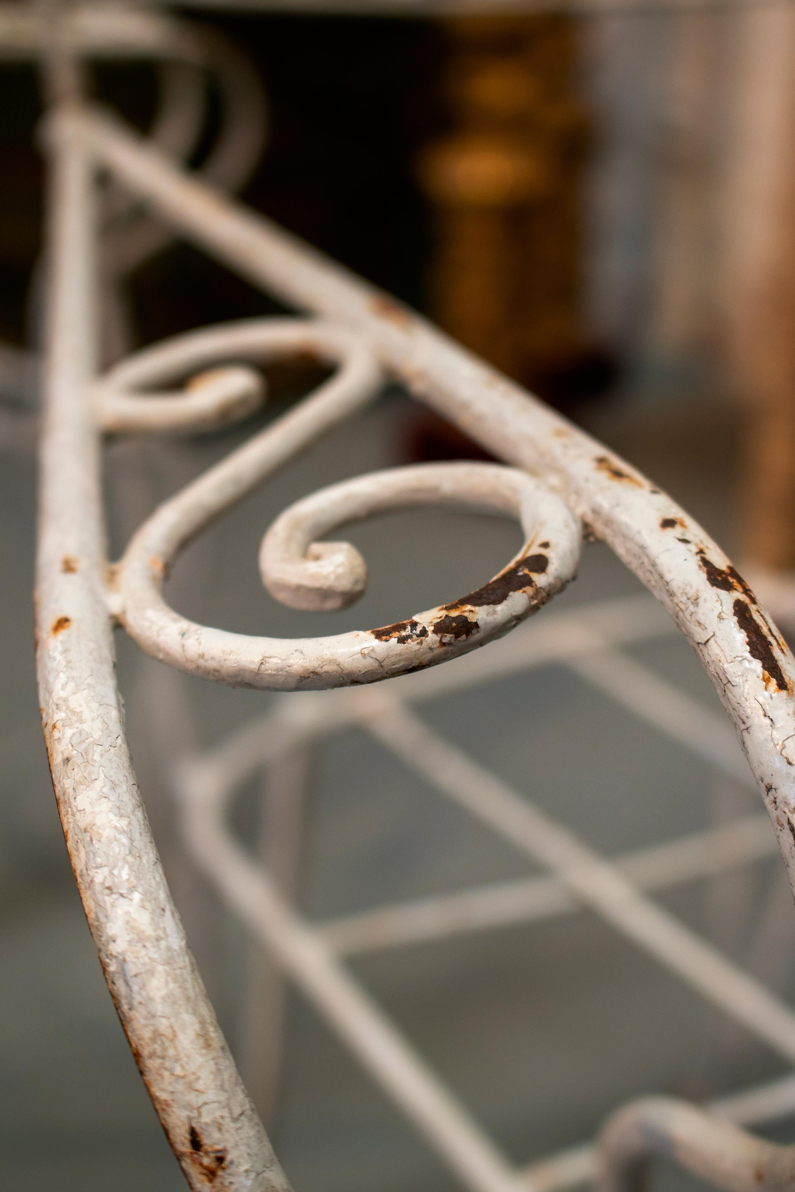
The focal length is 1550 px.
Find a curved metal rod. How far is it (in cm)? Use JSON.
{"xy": [317, 516], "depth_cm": 33.7}
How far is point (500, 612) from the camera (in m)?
0.302
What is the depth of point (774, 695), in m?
0.295
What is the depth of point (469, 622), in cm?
29.9
